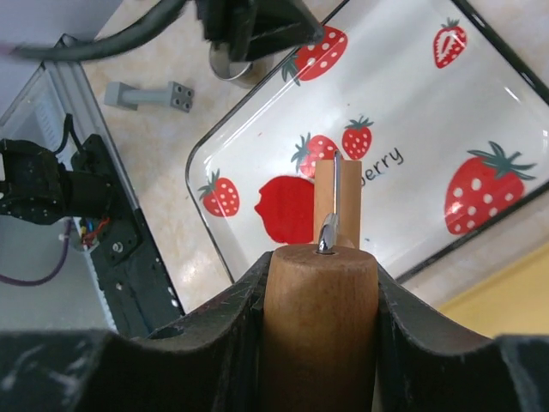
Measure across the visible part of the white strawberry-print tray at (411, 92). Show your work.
Actual size ~ 36.8 cm
Opposite edges: (215, 243), (512, 53)
Size in pixels = sqrt((512 - 215)**2 + (243 - 53)**2) = 353 px
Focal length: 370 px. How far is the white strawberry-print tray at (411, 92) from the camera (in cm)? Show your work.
Distance from the camera = focal length * actual size / size in pixels = 370 * 36.8 / 353 = 38.6 cm
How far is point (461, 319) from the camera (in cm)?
32.2
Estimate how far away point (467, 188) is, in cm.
32.8
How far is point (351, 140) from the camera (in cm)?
38.0
